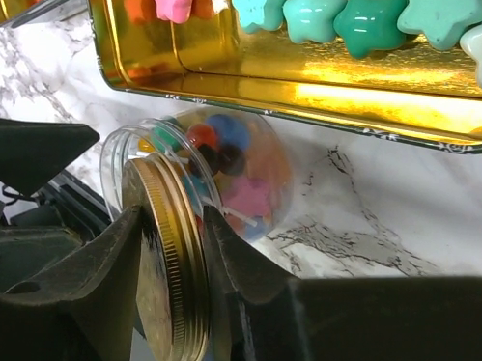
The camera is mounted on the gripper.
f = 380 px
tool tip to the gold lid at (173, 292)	33mm
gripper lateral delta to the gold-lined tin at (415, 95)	right: 85mm
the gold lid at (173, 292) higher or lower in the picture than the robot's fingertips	lower
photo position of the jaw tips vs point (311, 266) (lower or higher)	higher
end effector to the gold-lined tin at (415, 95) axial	21mm
